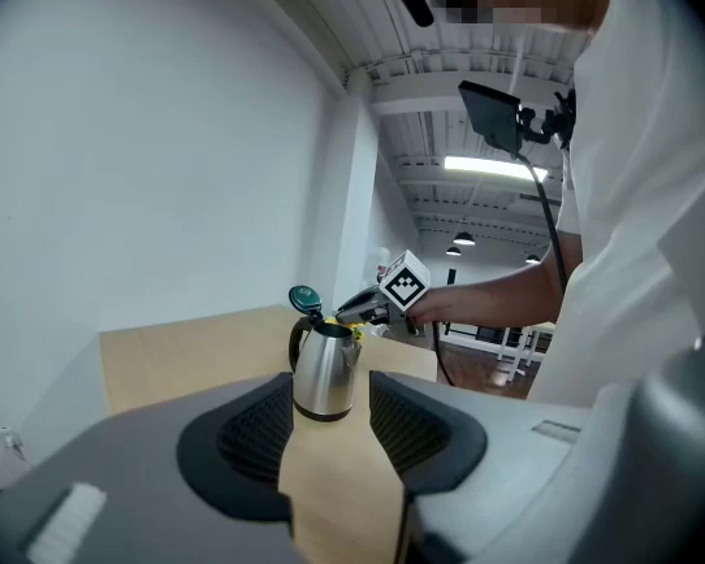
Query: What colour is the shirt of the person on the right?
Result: White
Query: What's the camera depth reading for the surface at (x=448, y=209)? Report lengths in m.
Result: 4.63 metres.
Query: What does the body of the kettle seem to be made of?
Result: Metal, likely stainless steel
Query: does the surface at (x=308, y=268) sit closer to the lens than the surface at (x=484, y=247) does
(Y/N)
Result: Y.
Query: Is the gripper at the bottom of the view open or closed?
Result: Open
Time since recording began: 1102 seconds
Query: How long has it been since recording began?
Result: 1102 seconds
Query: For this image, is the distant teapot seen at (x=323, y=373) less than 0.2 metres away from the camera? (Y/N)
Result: N.
